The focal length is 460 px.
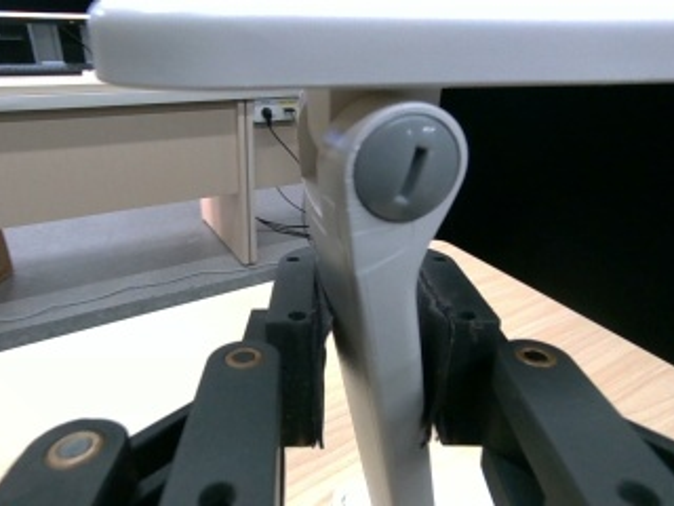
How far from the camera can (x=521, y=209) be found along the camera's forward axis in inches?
52.37

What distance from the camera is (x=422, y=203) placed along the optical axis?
2.50 inches

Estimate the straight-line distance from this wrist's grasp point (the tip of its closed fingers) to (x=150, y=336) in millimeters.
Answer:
420

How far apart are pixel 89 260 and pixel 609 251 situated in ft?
6.141

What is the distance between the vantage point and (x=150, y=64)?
49 millimetres

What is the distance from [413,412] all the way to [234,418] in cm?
3.6

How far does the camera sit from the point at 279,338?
7.6 centimetres

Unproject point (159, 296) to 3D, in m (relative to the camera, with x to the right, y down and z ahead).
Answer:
(-0.663, 0.161, 1.687)

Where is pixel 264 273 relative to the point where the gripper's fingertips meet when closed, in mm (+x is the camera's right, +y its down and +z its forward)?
(-304, 74, 1750)

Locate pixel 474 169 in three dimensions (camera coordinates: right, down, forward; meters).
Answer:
(0.431, -0.260, 1.437)

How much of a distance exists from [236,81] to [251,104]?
5.457 feet

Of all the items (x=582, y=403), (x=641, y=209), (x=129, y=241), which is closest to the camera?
(x=582, y=403)

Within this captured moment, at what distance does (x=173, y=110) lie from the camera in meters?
1.495

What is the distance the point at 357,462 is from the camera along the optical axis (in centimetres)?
35.1

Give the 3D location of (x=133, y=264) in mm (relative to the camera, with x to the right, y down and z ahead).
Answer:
(-849, 49, 1887)

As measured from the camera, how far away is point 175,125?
4.992ft

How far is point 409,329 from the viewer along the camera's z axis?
7.4 centimetres

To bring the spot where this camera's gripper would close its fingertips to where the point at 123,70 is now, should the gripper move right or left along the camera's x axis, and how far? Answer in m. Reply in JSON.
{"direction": "left", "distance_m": 0.030}

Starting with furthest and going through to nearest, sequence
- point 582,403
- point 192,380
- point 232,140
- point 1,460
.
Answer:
point 232,140 → point 192,380 → point 1,460 → point 582,403

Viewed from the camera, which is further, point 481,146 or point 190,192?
point 190,192

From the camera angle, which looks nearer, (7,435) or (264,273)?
(7,435)

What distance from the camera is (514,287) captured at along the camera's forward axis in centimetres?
59.9

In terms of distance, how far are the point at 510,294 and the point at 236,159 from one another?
132.7cm

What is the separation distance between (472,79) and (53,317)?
1.790m

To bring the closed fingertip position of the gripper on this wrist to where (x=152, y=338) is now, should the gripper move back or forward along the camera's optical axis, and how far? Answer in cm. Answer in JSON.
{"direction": "forward", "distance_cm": 35.5}

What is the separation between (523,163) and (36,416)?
1270 millimetres

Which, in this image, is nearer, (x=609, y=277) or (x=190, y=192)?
(x=609, y=277)
